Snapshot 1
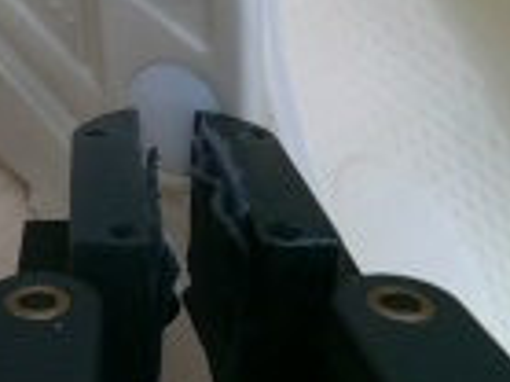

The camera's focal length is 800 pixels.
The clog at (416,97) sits 0.16 m from the camera.
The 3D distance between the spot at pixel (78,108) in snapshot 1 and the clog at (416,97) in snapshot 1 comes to 0.08 m.
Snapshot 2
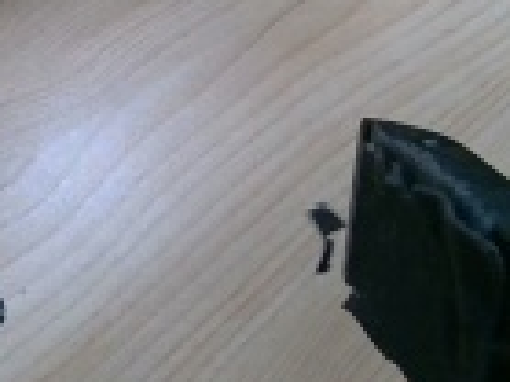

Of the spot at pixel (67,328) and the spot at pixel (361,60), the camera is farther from the spot at pixel (361,60).
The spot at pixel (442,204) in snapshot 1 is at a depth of 0.16 m.
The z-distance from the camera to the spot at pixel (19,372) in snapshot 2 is 0.19 m.
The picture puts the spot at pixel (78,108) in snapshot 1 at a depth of 0.12 m.
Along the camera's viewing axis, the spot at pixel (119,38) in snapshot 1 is 0.10 m out.
